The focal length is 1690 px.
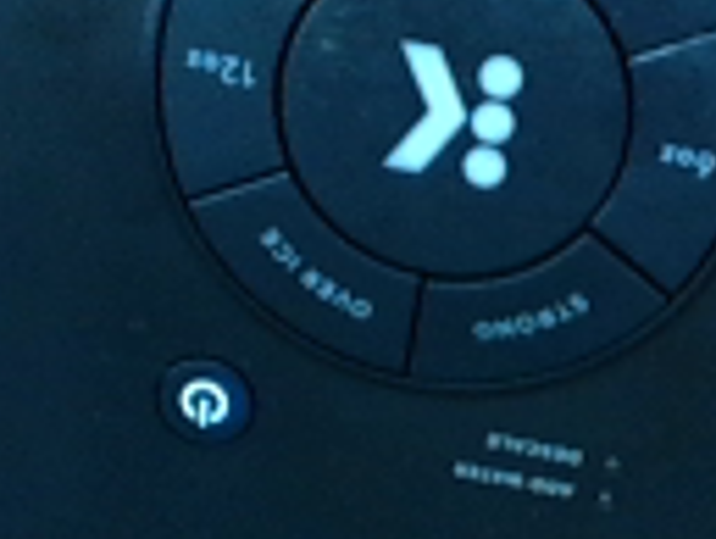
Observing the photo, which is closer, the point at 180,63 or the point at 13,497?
the point at 180,63

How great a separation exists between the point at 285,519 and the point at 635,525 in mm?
44

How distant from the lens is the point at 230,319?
20.2 cm

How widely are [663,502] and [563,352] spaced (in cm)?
2.4

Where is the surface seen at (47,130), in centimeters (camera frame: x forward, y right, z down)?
(19.7, -3.5, -1.6)

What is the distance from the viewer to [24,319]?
0.679 ft

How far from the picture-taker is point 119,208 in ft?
0.653

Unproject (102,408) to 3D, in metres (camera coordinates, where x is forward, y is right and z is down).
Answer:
(0.210, -0.031, 0.017)

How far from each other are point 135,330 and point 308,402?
0.073 ft

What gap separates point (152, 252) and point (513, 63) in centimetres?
4.8

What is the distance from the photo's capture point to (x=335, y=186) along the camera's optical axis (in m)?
0.193

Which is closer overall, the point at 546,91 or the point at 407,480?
the point at 546,91

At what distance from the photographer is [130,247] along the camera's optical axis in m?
0.201

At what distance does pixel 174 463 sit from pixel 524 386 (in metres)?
0.045

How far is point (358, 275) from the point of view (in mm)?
197

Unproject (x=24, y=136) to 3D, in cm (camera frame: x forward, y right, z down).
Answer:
(19.8, -3.8, -1.5)

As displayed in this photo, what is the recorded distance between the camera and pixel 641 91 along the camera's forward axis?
7.22 inches

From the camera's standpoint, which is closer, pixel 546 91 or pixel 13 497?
pixel 546 91

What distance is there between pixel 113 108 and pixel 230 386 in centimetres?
3.6

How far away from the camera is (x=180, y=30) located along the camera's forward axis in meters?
0.189

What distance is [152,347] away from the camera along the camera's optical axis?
0.675 ft
